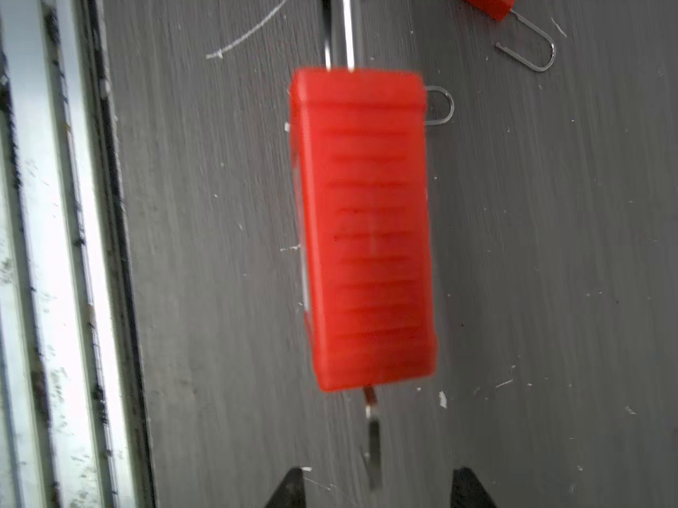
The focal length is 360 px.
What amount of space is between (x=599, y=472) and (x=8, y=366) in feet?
1.487

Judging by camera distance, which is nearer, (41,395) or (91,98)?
(41,395)

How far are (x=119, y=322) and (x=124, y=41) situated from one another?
181 millimetres

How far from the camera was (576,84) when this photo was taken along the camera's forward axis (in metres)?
0.329

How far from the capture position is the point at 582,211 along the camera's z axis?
1.033 ft

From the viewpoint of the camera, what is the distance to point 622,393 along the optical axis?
0.300m

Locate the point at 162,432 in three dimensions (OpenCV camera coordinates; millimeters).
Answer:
(-115, 113, 251)

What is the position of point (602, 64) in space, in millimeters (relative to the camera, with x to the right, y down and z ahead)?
(259, -174, 336)

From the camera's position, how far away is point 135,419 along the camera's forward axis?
258 mm

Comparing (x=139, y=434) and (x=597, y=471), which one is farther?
(x=597, y=471)

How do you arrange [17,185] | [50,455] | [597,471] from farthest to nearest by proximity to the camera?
[597,471], [17,185], [50,455]

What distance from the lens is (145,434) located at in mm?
259

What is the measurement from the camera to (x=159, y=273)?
0.263m

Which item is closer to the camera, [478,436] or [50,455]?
[50,455]

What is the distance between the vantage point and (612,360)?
0.992 ft

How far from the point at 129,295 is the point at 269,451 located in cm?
13.9

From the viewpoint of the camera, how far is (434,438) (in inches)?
10.71

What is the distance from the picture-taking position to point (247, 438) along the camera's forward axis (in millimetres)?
257

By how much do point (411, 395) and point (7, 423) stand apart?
25.9cm

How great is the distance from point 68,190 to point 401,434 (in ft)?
0.921

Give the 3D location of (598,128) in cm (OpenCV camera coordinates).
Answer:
(25.0, -11.3, 32.7)

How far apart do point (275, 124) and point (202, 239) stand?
9.6cm

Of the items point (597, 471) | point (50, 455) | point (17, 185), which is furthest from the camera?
point (597, 471)
